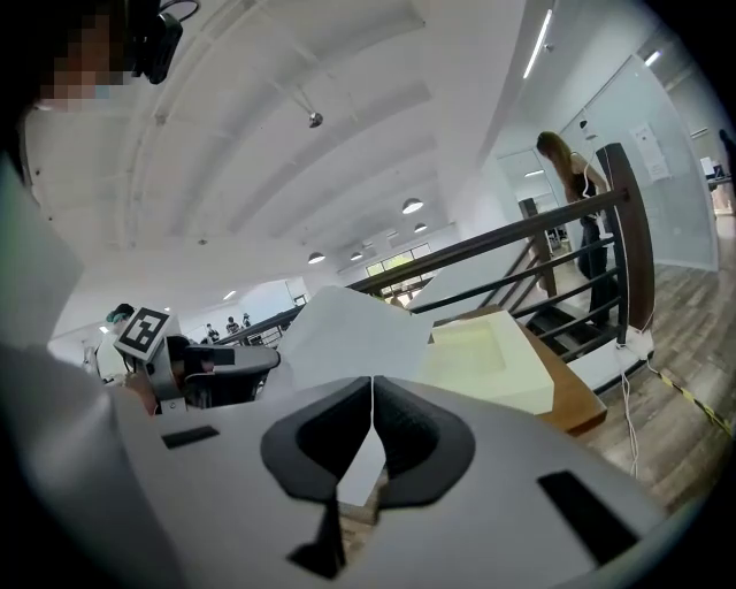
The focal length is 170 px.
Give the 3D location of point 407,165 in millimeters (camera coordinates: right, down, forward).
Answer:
(879, -3122, 3617)

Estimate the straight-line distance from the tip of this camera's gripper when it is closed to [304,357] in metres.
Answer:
0.123

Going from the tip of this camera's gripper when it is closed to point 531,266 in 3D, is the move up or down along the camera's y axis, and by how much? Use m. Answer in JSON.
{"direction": "up", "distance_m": 0.392}

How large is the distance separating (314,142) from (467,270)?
3.344m

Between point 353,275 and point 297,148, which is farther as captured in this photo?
point 353,275

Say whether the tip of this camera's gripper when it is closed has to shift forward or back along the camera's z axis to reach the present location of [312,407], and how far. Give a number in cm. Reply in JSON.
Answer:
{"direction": "back", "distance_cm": 4.1}

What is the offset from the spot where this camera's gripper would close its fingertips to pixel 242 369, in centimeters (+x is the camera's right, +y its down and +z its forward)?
(-13.2, 2.9, 4.7)

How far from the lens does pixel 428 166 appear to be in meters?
3.741

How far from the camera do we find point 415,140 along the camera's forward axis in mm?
2968

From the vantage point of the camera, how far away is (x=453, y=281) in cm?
216.7

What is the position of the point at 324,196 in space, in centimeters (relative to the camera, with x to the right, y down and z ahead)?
(-115.0, -242.0, 390.9)

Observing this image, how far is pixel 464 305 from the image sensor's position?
208.3 cm

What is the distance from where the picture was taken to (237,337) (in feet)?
4.487

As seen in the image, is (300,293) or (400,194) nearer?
(400,194)

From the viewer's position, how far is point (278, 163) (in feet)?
8.604

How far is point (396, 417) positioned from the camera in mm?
78

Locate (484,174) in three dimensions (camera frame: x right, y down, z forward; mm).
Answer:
(2063, -2179, 2473)

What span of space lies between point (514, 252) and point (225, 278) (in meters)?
6.290

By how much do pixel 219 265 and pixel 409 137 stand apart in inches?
220.42

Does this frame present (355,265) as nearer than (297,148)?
No

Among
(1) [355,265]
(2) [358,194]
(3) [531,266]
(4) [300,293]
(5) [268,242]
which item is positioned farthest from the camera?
(1) [355,265]

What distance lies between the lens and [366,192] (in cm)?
422.7

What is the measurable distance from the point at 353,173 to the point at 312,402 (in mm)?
4440

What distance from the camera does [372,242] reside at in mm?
6119

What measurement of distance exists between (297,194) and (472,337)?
4434mm

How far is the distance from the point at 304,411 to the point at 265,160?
3.907 m

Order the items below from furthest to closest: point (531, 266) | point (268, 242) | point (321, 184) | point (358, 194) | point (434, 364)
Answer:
point (268, 242) > point (358, 194) > point (321, 184) > point (531, 266) > point (434, 364)
